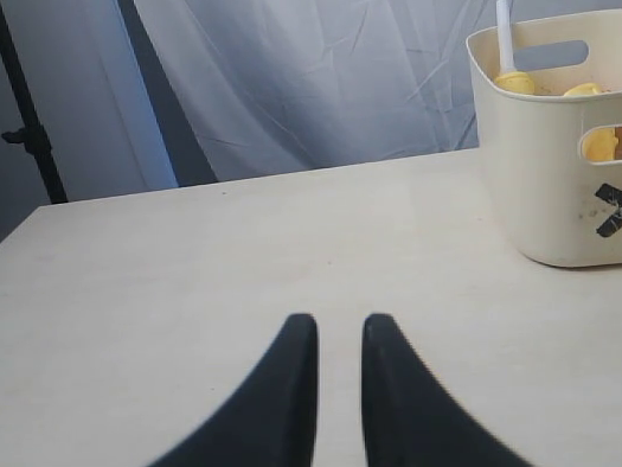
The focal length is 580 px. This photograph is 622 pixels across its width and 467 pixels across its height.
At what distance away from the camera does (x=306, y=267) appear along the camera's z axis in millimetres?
525

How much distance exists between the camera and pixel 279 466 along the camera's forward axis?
6.9cm

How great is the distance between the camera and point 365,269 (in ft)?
1.66

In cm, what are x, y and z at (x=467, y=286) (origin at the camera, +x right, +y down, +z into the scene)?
(12.3, 4.1, 45.9)

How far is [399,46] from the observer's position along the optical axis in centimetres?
78.2

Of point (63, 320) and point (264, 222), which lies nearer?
point (63, 320)

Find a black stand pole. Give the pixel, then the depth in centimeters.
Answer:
(12, 72), 77.7 centimeters

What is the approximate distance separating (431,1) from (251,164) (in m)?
0.42

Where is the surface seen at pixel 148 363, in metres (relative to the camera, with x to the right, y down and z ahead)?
(-0.121, 0.097, 0.453)

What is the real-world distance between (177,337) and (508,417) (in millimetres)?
256

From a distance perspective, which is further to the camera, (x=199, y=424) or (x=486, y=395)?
(x=199, y=424)

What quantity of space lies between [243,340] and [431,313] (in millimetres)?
144

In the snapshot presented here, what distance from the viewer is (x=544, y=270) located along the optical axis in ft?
1.50

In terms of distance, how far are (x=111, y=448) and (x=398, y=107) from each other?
0.61 metres

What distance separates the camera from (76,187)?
1.10 meters

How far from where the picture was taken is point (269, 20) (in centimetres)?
81.5

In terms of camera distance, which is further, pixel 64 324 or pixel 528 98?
pixel 64 324

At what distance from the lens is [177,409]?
0.41 m
